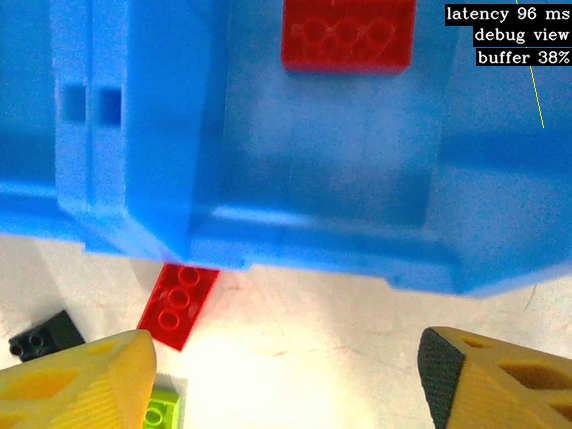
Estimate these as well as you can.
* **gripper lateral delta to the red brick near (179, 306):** left by 6.4 centimetres
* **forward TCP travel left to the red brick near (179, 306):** 9.8 centimetres
